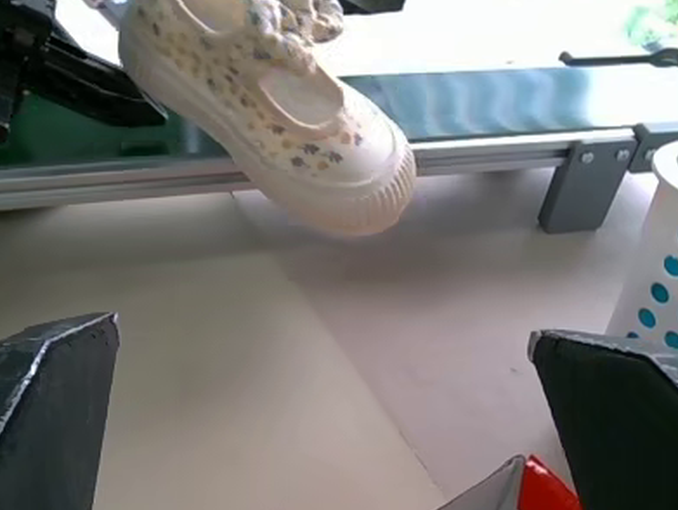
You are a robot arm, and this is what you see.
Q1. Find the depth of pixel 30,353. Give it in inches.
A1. ~2.8 in.

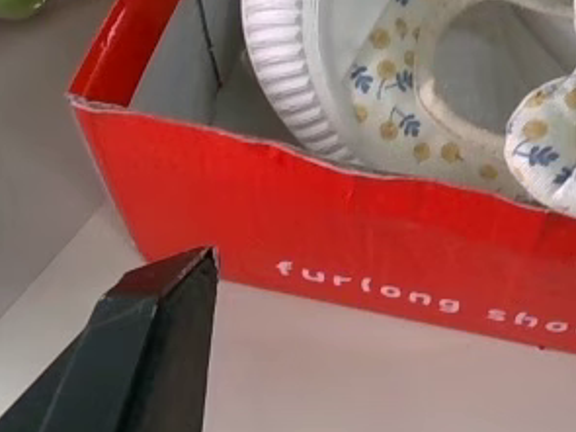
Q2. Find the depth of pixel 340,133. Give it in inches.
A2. ~8.1 in.

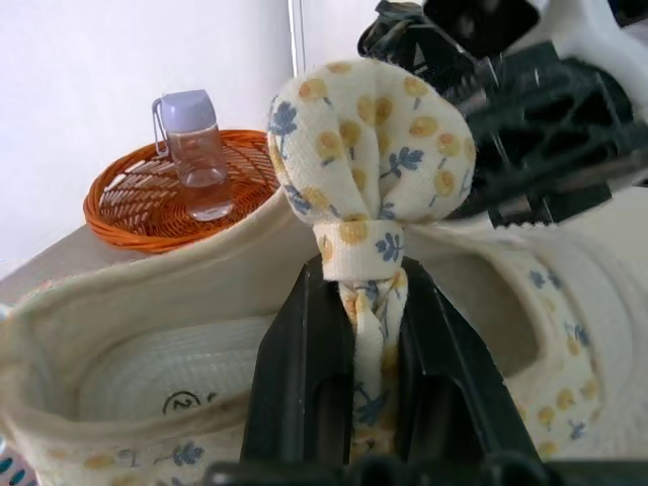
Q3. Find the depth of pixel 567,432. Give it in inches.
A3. ~3.4 in.

